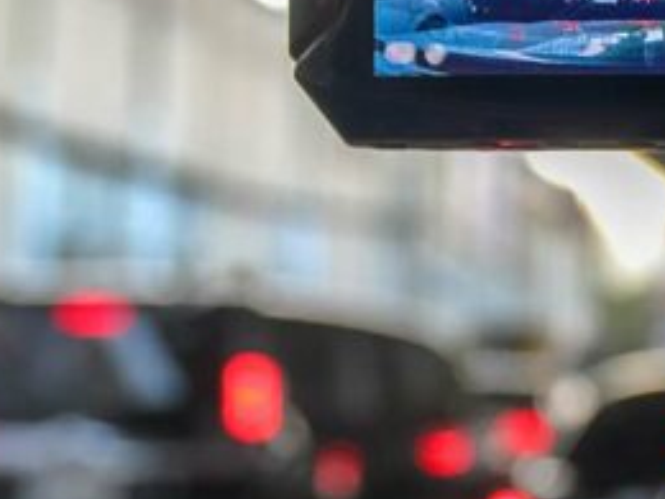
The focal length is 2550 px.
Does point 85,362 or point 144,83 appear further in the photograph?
point 144,83

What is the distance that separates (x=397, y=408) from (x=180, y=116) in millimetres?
14382

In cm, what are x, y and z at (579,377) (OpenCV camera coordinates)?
(155, 80, 1603)

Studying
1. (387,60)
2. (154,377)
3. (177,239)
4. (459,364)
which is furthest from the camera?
(177,239)

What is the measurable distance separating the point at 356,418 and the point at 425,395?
0.68m

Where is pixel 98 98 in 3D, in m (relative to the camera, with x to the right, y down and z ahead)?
(-2.89, -1.87, 31.78)

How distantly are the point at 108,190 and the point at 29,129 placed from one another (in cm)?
240

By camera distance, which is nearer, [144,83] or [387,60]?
[387,60]

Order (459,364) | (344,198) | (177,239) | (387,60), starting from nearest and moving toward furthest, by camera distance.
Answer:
(387,60) < (459,364) < (344,198) < (177,239)

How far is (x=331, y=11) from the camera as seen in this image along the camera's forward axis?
2.79 meters

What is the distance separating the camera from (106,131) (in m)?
32.2

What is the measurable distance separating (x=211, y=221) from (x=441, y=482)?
19408 millimetres

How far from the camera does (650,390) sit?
10.9 meters

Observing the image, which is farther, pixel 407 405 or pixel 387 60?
pixel 407 405

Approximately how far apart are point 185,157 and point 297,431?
1748 centimetres

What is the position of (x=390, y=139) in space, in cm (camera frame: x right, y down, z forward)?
(7, -13, 292)

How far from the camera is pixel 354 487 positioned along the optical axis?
13.4 meters

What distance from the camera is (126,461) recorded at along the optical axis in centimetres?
1289

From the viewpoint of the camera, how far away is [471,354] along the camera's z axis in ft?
68.7

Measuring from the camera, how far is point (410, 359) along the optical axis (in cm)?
1429

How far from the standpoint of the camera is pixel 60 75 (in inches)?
1247

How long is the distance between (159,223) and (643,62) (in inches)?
1262

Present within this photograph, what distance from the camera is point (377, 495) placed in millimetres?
13455
